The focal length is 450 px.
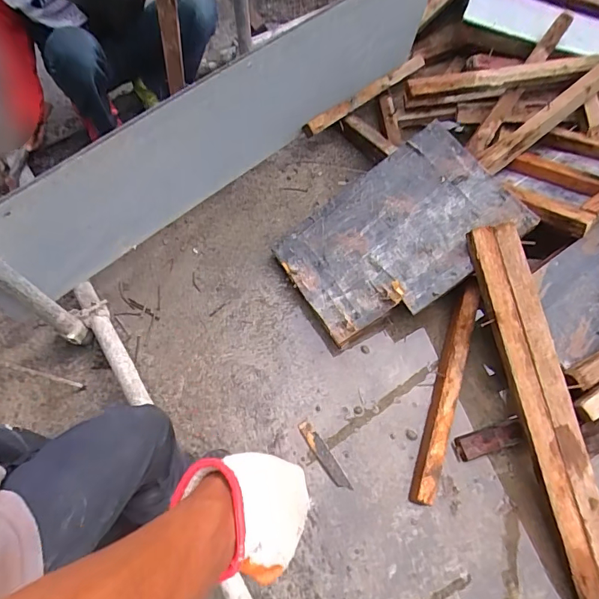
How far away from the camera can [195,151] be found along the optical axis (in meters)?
1.052

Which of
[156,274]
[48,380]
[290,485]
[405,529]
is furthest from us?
[156,274]

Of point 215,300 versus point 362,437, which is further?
point 215,300

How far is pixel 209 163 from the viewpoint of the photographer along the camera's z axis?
3.696 ft

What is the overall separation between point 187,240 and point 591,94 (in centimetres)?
120.4

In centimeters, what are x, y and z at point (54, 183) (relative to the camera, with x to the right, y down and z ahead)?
(-47.0, -22.2, 86.3)

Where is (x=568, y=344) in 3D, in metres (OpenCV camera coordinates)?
(0.645, 0.109, 1.079)

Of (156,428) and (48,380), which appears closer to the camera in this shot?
(156,428)

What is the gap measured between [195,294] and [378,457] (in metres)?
0.665

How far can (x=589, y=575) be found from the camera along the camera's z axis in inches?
37.85

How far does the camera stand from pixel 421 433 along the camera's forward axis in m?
1.142

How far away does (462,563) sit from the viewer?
103.4 centimetres

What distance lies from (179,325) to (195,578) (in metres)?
1.054

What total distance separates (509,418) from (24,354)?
1.282m

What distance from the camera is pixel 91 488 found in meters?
0.504

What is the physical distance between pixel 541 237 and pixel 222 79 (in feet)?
2.747

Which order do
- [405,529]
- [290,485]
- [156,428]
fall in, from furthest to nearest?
[405,529], [156,428], [290,485]

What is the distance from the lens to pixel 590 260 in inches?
43.27

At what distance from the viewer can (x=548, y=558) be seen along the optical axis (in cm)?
104.1

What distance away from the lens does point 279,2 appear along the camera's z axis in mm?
1532

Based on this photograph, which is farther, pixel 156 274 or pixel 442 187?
pixel 156 274

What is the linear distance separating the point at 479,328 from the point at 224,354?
0.695 m

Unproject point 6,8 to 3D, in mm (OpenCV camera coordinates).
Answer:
(-778, -773, 1193)
